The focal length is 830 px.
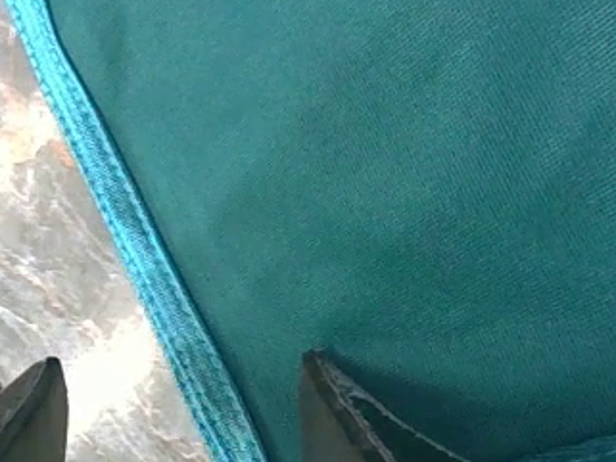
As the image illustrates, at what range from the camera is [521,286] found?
0.133 m

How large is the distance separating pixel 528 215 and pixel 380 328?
0.104 ft

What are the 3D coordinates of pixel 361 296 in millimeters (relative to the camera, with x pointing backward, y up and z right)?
(-146, -11, 9)

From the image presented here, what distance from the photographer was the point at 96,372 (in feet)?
0.602

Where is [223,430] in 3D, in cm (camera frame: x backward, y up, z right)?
(-16.2, -4.0, -1.7)

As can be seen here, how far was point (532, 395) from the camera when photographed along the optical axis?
133mm

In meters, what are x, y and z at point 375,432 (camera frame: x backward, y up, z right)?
(-0.108, -0.026, 0.008)

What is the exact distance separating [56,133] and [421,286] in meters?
0.087

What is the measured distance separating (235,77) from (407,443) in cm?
7.6

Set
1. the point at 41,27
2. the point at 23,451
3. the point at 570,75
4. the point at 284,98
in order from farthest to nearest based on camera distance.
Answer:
the point at 41,27 > the point at 284,98 > the point at 570,75 > the point at 23,451

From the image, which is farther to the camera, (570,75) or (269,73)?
(269,73)

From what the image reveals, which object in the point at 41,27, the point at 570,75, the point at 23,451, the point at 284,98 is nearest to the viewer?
the point at 23,451

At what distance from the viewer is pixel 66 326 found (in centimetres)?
18.6

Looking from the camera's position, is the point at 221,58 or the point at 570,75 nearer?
the point at 570,75

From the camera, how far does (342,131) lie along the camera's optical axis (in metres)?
0.142

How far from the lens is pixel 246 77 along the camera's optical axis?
0.491 ft

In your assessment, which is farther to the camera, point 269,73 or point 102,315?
point 102,315

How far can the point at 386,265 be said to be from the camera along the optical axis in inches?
5.62

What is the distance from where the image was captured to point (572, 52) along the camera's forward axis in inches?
4.86

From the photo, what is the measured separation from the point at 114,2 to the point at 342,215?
0.204 feet

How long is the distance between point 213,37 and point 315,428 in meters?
0.072

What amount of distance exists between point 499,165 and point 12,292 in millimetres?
120

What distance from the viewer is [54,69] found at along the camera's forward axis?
17.1 cm
